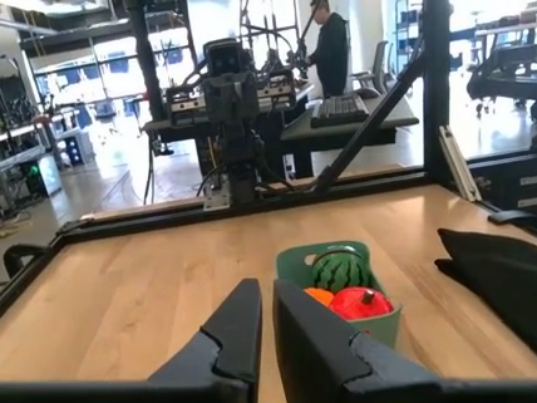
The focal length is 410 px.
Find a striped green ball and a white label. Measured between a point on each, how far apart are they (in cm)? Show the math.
Striped green ball: pixel (341, 270), depth ≈ 41.3 cm
White label: pixel (533, 180), depth ≈ 73.8 cm
Offset in the image plane ≈ 46.2 cm
Depth offset = 73.8 − 41.3 = 32.5 cm
Total distance = √(offset in the image plane² + depth offset²) = √(46.2² + 32.5²) = 56.5 cm
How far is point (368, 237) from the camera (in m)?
0.576
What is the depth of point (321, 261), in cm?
43.0
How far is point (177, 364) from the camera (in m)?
0.063
